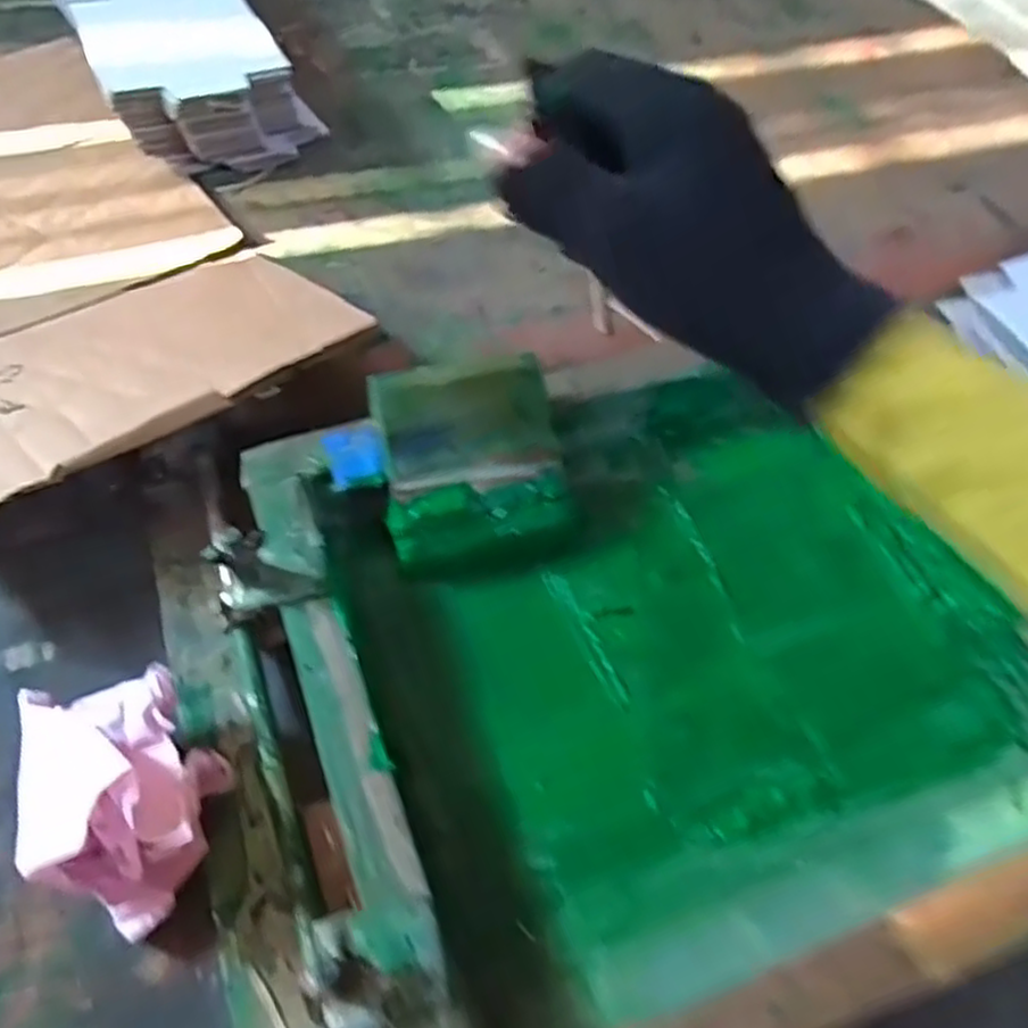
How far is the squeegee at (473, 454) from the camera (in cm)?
43.7
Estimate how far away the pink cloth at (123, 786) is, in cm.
35.2
